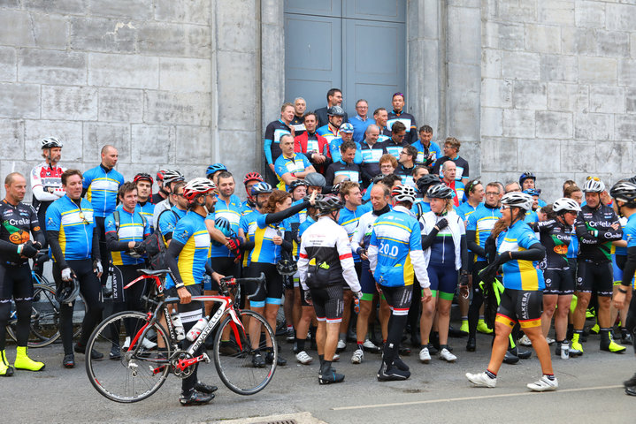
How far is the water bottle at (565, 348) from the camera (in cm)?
957.0
